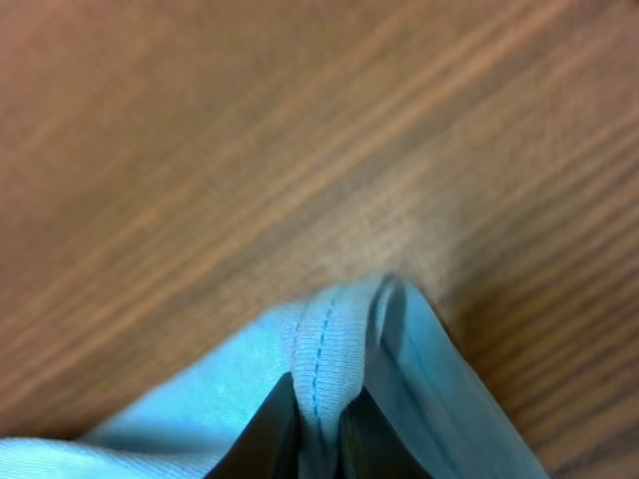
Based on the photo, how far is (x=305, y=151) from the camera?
0.124 metres

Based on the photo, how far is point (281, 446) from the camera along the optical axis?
0.062 meters

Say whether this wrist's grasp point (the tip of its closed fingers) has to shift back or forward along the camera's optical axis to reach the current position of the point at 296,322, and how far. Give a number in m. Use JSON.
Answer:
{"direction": "forward", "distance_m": 0.018}

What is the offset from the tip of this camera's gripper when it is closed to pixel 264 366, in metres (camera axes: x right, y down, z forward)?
(-0.014, -0.002, 0.016)

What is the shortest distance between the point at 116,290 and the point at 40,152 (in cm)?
6.4

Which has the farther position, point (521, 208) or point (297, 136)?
point (297, 136)

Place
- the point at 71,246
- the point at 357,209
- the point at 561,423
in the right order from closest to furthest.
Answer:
the point at 561,423, the point at 357,209, the point at 71,246

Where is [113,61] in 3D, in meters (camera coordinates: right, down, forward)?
(-0.073, -0.063, 0.152)

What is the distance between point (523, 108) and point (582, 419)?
7.4 cm

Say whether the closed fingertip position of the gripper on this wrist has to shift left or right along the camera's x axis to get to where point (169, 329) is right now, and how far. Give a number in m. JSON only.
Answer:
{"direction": "left", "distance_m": 0.044}

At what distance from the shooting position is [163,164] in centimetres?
13.8

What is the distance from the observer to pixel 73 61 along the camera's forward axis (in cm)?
15.7

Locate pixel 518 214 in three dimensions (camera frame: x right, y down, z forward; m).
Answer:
(0.048, -0.006, 0.104)

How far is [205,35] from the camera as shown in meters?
0.141

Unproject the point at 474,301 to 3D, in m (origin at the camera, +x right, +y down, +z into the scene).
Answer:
(0.037, 0.015, 0.104)

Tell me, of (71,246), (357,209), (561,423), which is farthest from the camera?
(71,246)

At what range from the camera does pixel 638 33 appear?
0.103 meters

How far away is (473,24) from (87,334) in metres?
0.146

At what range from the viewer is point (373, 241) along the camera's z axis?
0.114 meters

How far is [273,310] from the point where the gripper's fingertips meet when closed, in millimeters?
30

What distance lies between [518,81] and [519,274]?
49 millimetres

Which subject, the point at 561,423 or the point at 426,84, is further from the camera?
the point at 426,84

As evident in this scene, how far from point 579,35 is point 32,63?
0.608 ft

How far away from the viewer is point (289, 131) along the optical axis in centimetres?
12.6

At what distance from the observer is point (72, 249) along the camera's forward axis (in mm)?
143

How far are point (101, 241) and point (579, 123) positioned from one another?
5.57 inches
